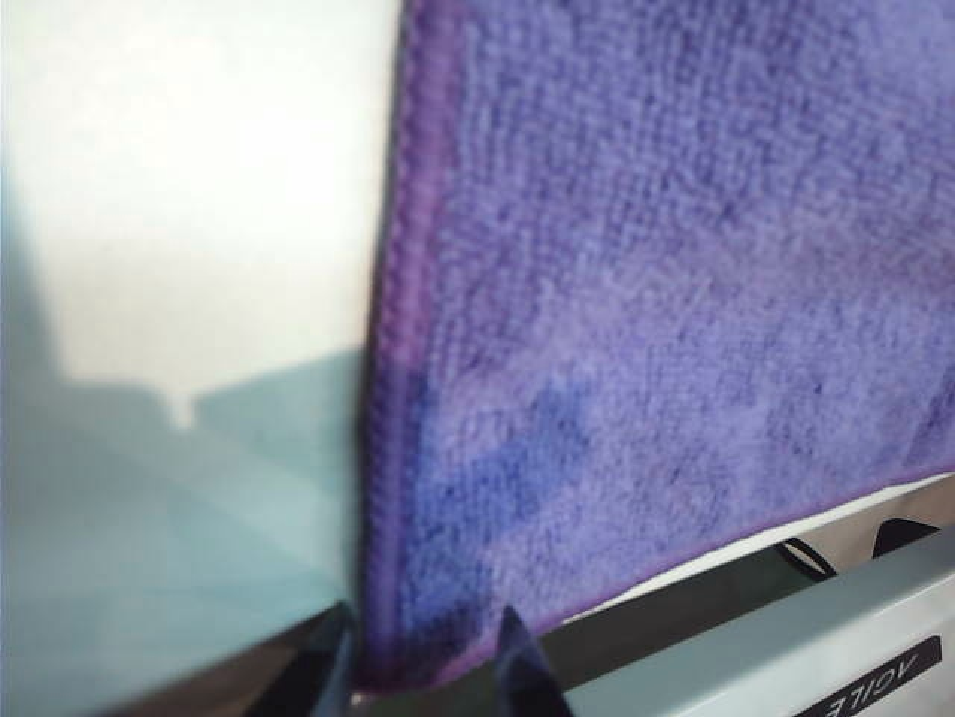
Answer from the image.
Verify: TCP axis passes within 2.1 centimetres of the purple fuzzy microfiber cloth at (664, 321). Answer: no
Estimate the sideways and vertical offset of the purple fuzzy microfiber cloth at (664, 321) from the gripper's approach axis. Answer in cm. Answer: 3.7 right; 3.2 up
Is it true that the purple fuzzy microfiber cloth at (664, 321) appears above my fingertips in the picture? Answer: yes
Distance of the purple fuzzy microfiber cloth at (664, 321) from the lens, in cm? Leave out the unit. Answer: 10.8
